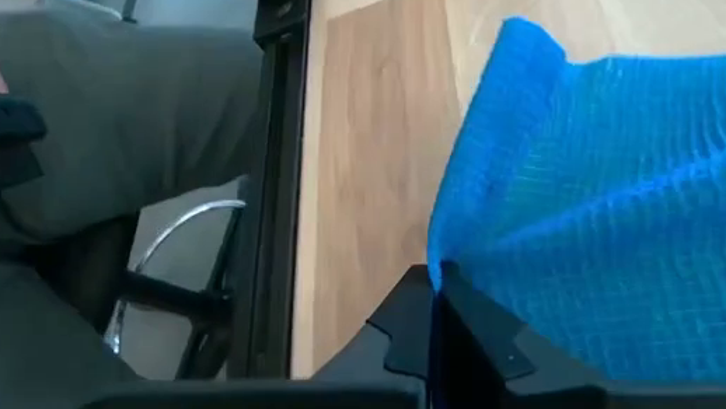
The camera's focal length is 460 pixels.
Q1. How far away from the viewer does point (138, 31) sit? Use centimetres.
A1. around 43.1 cm

Q2. need distance point (552, 161) to point (138, 31)
Use centimetres.
A2. around 43.7 cm

Q3. Which is closest to the camera between point (672, 132) and point (404, 132)?
A3. point (672, 132)

Q4. For the log: distance between point (241, 10) and point (672, 132)? Use centimetres.
A4. around 173.2 cm

Q5. What distance is there between point (404, 132) and point (196, 212)? Use centimetres.
A5. around 113.3 cm

Q6. How far does the camera sit from point (196, 212)? Use centimetres.
A6. around 118.4 cm

Q7. Which is closer to the camera if you compare point (241, 10) and point (552, 161)?
A7. point (552, 161)

Q8. How far away does point (91, 219) sit from the point where this was shot? Use centimetres.
A8. around 46.5 cm

